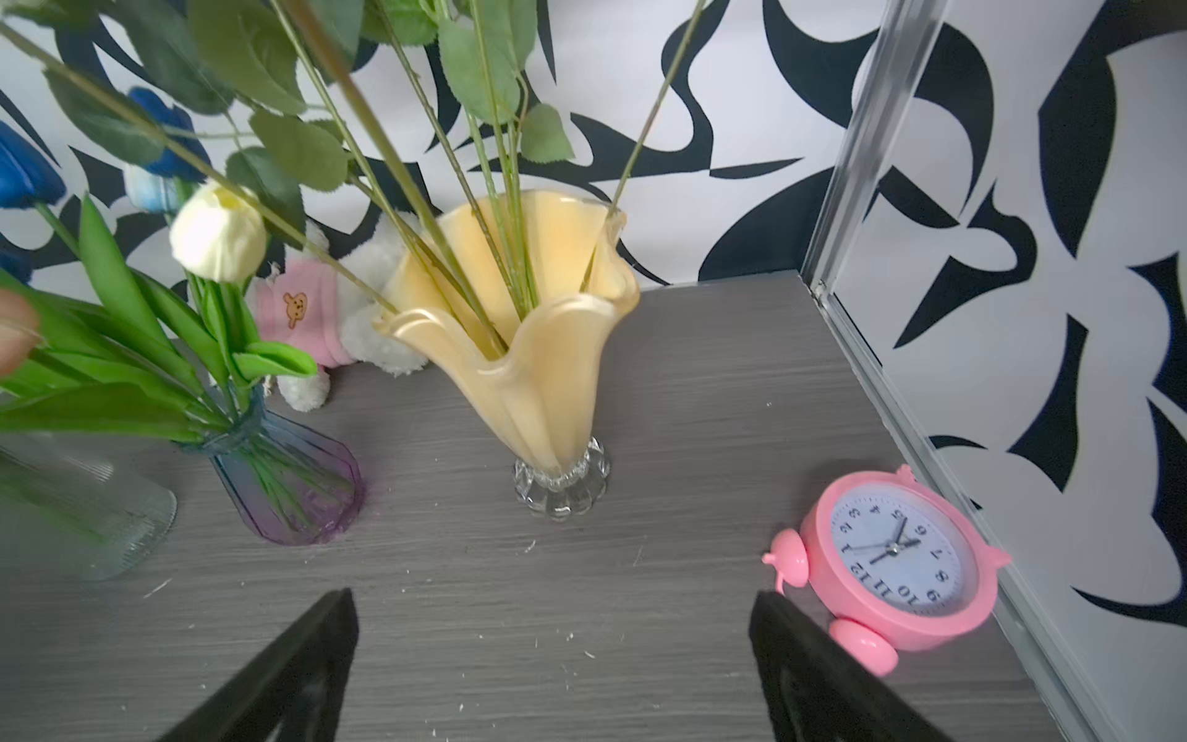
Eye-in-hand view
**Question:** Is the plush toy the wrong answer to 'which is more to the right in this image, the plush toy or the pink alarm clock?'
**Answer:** yes

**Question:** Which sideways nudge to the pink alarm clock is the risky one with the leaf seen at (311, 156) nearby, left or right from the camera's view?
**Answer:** left

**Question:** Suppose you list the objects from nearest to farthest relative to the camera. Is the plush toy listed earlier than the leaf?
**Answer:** no

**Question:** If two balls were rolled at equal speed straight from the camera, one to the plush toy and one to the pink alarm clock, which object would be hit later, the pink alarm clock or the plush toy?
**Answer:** the plush toy

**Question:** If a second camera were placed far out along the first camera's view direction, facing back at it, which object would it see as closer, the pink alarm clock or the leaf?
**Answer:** the pink alarm clock

